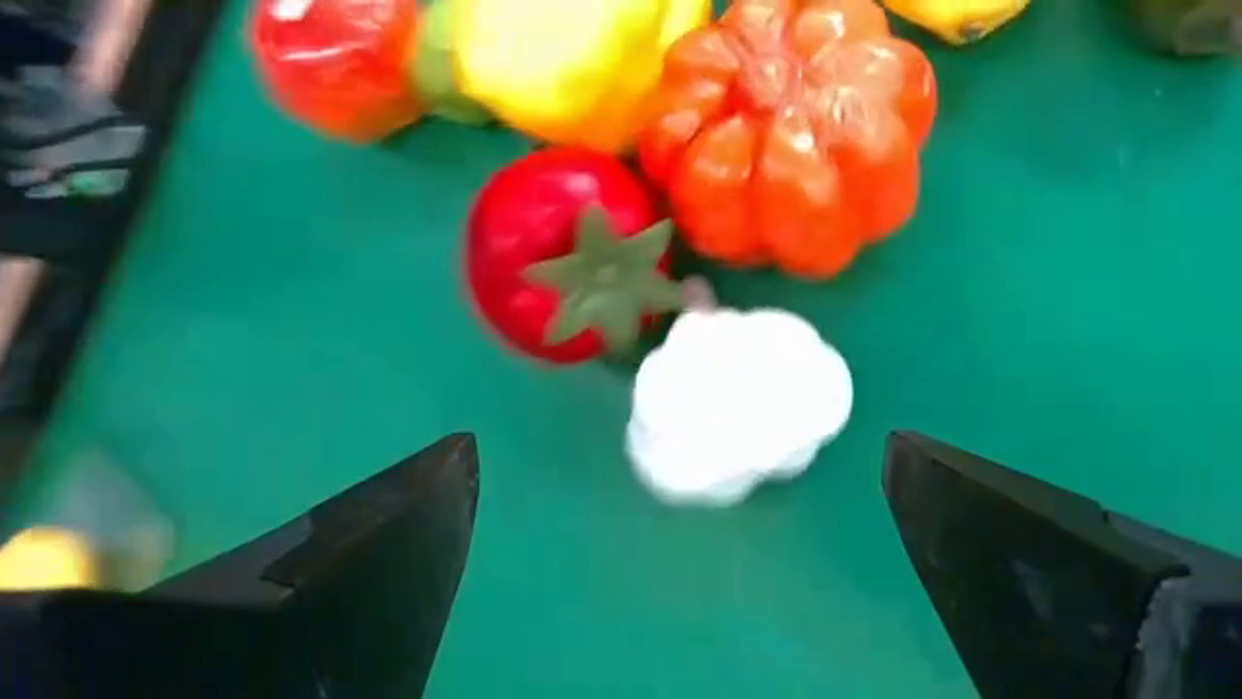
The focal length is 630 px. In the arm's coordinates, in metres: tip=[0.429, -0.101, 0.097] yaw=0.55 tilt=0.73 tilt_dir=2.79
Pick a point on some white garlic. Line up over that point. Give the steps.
White garlic: at (738, 404)
Spot straight below the gripper: (799, 465)
Gap right in the picture ~ -0.012 m
Gap up in the picture ~ 0.015 m
Picture right, in the arm's axes = (cos(yaw), sin(yaw)) = (cos(0.55), sin(0.55)) = (0.853, 0.523)
Picture up, in the arm's axes = (-sin(yaw), cos(yaw)) = (-0.523, 0.853)
Move = gap right * picture right + gap up * picture up = -0.012 * (0.853, 0.523) + 0.015 * (-0.523, 0.853) = (-0.018, 0.007) m
Goal = tip + move = (0.429, -0.101) + (-0.018, 0.007) = (0.411, -0.094) m
Length of the move = sqrt((-0.018)**2 + 0.007**2) = 0.019 m
Lined up already (within 0.02 m)? 0.019 < 0.02, so yes
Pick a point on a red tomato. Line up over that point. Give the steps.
Red tomato: at (573, 253)
Spot straight below the gripper: (799, 465)
Gap right in the picture ~ -0.054 m
Gap up in the picture ~ 0.060 m
Picture right, in the arm's axes = (cos(yaw), sin(yaw)) = (cos(0.55), sin(0.55)) = (0.853, 0.523)
Picture up, in the arm's axes = (-sin(yaw), cos(yaw)) = (-0.523, 0.853)
Move = gap right * picture right + gap up * picture up = -0.054 * (0.853, 0.523) + 0.060 * (-0.523, 0.853) = (-0.077, 0.023) m
Goal = tip + move = (0.429, -0.101) + (-0.077, 0.023) = (0.352, -0.078) m
Length of the move = sqrt((-0.077)**2 + 0.023**2) = 0.080 m
Lined up already (within 0.02 m)? 0.080 >= 0.02, so no
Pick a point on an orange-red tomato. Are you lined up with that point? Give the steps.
Orange-red tomato: at (788, 133)
Spot straight below the gripper: (799, 465)
Gap right in the picture ~ 0.008 m
Gap up in the picture ~ 0.084 m
Picture right, in the arm's axes = (cos(yaw), sin(yaw)) = (cos(0.55), sin(0.55)) = (0.853, 0.523)
Picture up, in the arm's axes = (-sin(yaw), cos(yaw)) = (-0.523, 0.853)
Move = gap right * picture right + gap up * picture up = 0.008 * (0.853, 0.523) + 0.084 * (-0.523, 0.853) = (-0.037, 0.076) m
Goal = tip + move = (0.429, -0.101) + (-0.037, 0.076) = (0.392, -0.025) m
Length of the move = sqrt((-0.037)**2 + 0.076**2) = 0.085 m
Lined up (within 0.02 m)? 0.085 >= 0.02, so no
